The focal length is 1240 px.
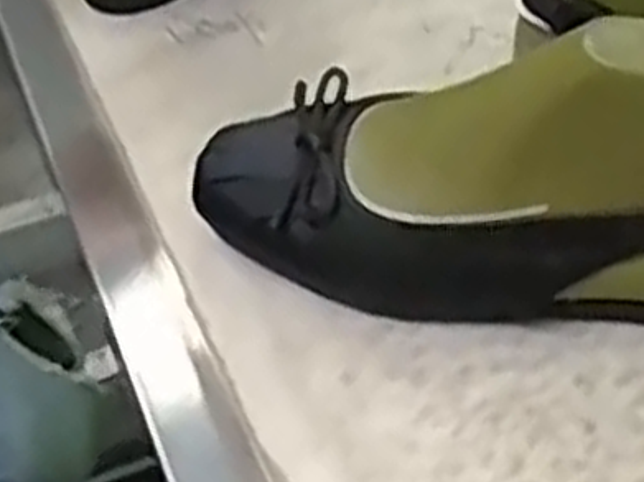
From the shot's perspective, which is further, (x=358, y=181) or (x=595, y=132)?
(x=358, y=181)

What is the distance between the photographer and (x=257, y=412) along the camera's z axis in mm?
445

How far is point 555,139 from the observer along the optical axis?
41.9cm

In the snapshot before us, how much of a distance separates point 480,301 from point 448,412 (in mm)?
45

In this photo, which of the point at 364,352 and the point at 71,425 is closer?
the point at 364,352

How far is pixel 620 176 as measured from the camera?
422 mm

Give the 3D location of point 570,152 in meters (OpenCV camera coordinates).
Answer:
(0.085, -0.030, 0.421)

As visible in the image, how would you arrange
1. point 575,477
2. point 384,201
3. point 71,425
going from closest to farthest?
point 575,477 → point 384,201 → point 71,425

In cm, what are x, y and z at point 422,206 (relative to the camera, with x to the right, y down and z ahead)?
(3.6, -1.2, 44.5)

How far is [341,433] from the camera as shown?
0.436 meters

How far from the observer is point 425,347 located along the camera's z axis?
0.453 m

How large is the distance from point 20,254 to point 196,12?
673mm

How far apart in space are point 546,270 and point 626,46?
0.276 ft

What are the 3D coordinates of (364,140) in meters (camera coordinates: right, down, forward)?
(0.016, -0.038, 0.472)

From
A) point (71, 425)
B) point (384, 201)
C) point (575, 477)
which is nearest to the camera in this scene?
point (575, 477)

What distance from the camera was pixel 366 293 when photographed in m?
0.459

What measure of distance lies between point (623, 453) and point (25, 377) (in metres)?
0.381

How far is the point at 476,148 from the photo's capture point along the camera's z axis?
43.4 centimetres

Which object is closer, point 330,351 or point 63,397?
point 330,351

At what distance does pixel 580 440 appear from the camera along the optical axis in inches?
16.60

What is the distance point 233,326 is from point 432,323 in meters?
0.078

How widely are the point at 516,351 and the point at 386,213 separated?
0.069 metres

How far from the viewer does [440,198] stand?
0.442m
